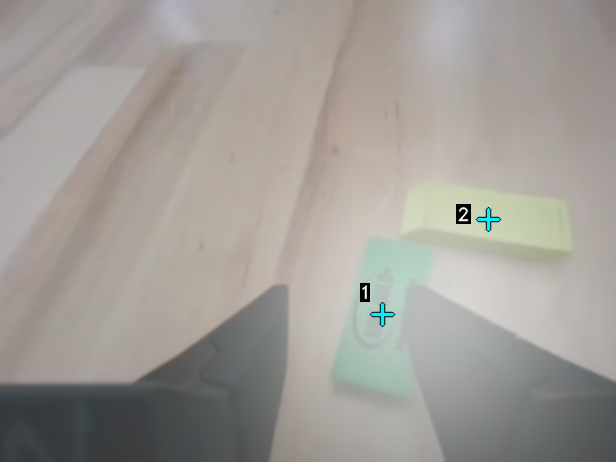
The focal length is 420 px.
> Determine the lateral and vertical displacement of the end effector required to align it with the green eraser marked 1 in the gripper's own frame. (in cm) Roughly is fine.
right: 1 centimeter; down: 0 centimeters
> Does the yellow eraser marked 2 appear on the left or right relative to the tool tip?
right
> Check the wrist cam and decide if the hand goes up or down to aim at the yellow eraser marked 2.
up
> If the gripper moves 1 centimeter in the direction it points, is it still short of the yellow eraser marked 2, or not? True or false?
true
